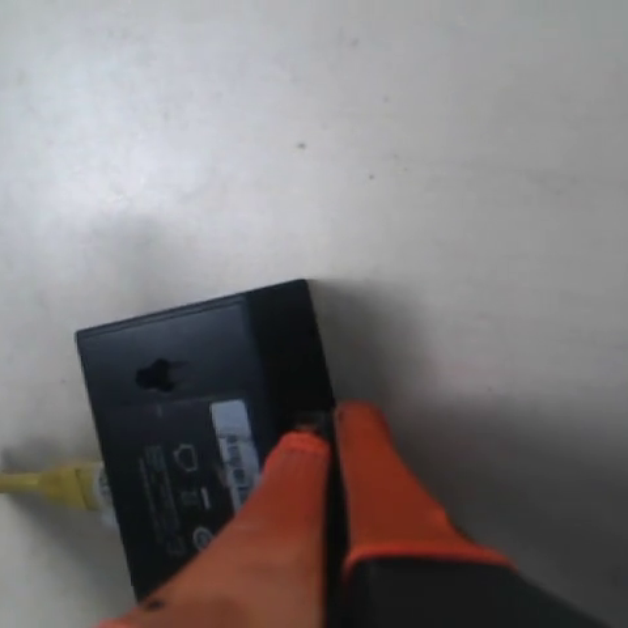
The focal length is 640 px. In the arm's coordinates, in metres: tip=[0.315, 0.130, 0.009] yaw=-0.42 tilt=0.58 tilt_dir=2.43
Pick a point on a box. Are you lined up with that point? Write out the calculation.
Box: at (187, 419)
Spot straight below the gripper: (401, 415)
Offset right in the image ≈ -0.030 m
Offset up in the image ≈ 0.004 m
Image right, in the arm's axes = (cos(yaw), sin(yaw)) = (cos(-0.42), sin(-0.42)) = (0.913, -0.408)
Image up, in the arm's axes = (-sin(yaw), cos(yaw)) = (0.408, 0.913)
Move = offset right × image right + offset up × image up = -0.030 × (0.913, -0.408) + 0.004 × (0.408, 0.913) = (-0.026, 0.016) m
New position = tip + move = (0.315, 0.130) + (-0.026, 0.016) = (0.289, 0.146) m
Distance to move = √((-0.026)² + 0.016²) = 0.031 m
Lined up (within 0.02 m)? 0.031 ≥ 0.02, so no
